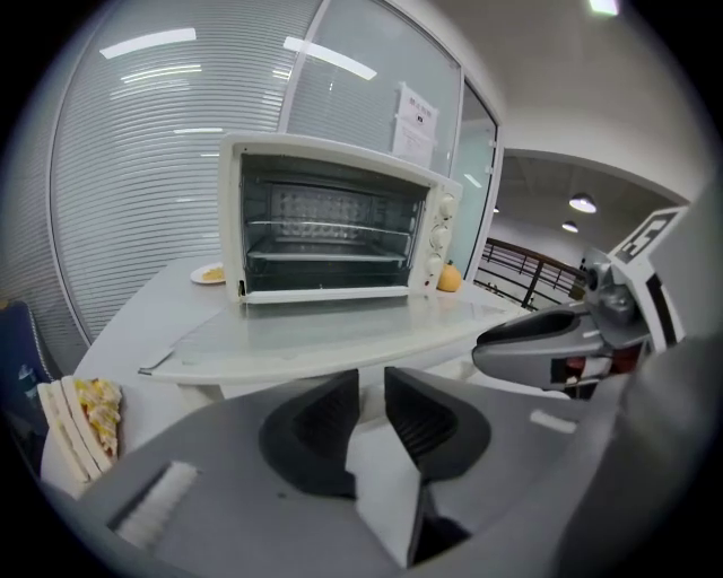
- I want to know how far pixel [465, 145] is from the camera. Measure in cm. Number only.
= 107.9
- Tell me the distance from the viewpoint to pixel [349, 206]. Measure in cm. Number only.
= 46.4
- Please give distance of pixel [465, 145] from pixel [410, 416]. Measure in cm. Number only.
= 185.0
